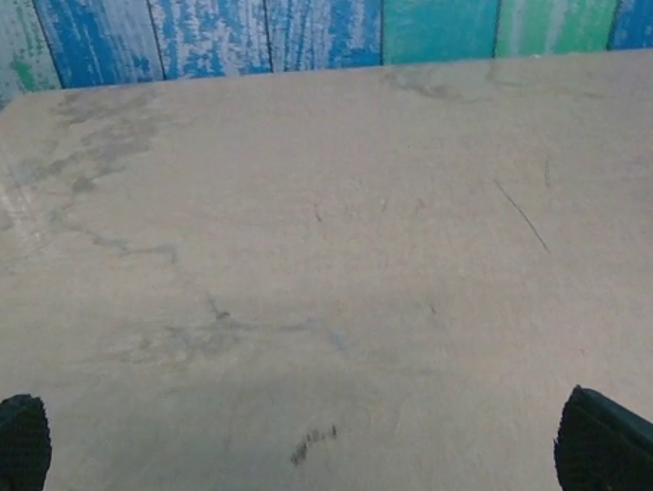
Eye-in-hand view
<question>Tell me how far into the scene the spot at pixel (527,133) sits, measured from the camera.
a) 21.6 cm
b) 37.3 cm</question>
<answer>b</answer>
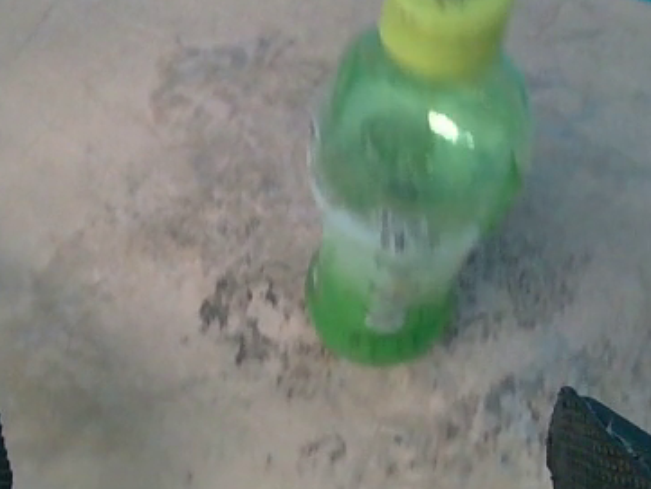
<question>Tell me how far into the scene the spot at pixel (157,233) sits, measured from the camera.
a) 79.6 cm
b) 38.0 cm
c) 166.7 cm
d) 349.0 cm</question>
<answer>b</answer>
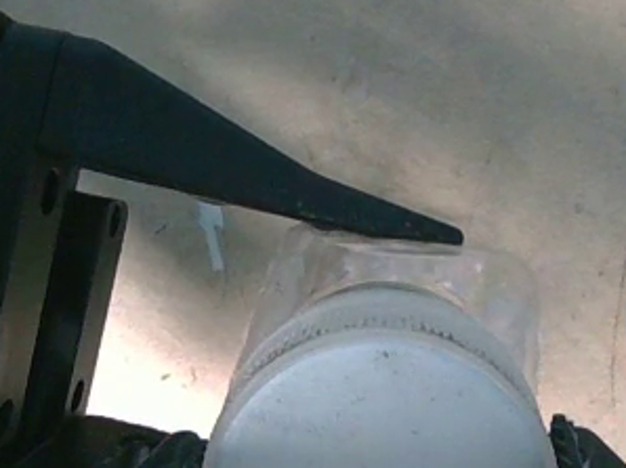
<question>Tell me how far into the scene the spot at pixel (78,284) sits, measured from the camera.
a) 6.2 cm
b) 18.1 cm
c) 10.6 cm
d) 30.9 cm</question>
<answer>b</answer>
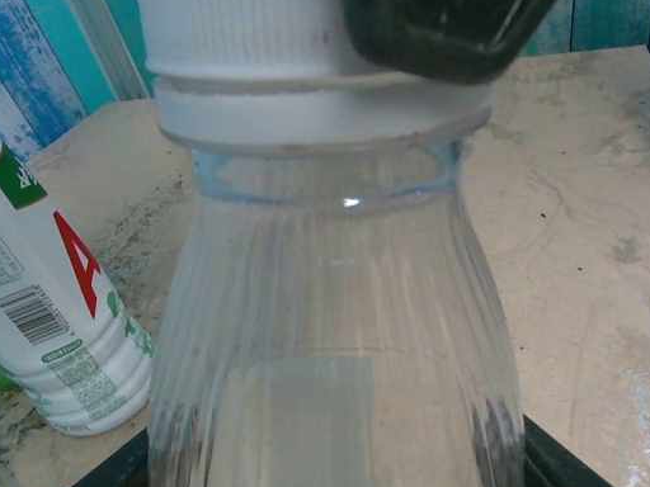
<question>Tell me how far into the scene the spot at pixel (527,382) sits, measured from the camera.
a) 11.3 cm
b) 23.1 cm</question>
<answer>b</answer>
